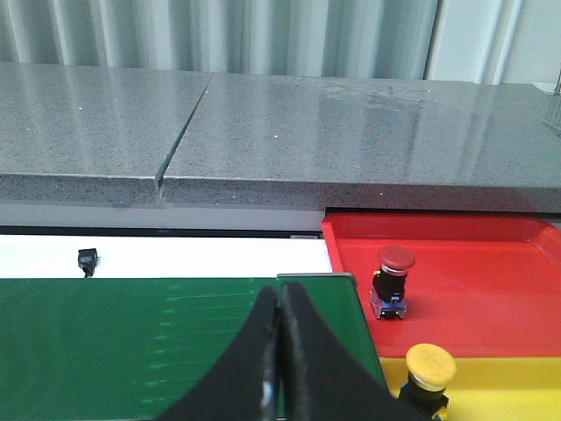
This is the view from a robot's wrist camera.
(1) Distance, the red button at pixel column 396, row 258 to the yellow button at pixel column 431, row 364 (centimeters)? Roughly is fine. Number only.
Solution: 14
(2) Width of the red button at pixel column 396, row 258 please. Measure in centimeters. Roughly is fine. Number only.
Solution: 4
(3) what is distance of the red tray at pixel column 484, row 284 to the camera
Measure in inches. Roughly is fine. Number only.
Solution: 21
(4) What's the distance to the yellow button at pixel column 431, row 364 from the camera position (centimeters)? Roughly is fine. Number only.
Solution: 33
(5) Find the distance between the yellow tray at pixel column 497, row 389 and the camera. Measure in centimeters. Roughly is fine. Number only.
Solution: 40
